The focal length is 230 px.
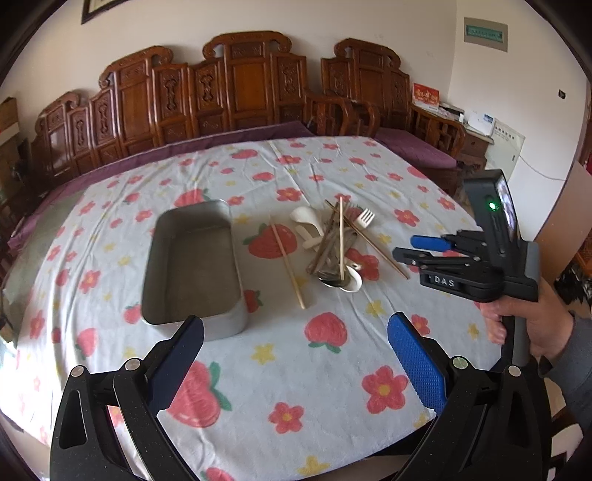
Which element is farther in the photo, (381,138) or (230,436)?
(381,138)

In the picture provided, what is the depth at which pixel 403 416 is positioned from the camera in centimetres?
17.9

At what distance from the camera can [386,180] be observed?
528 millimetres

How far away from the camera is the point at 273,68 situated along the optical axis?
101.0 centimetres

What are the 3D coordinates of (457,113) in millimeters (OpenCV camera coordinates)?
(1318, -1122, 1236)

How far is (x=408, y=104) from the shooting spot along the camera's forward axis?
1279 millimetres

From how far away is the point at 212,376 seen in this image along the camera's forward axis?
0.21 m

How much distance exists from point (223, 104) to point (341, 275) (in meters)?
1.26

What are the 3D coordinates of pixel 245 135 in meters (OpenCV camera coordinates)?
(-0.260, -0.606, 1.063)

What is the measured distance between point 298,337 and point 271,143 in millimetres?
622

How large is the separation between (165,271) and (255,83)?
49.25 inches

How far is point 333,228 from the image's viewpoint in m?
0.38

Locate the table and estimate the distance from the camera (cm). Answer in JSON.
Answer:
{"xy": [296, 388], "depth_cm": 20.8}

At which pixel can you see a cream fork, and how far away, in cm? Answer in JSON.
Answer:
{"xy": [364, 219], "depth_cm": 39.1}

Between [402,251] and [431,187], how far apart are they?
408mm

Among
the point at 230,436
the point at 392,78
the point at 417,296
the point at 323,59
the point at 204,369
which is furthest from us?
the point at 392,78

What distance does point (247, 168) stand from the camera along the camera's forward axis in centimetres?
54.3

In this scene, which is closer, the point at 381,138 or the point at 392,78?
the point at 381,138

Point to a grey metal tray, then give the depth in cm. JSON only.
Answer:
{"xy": [194, 269], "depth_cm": 31.4}

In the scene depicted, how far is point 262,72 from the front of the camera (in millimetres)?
1012
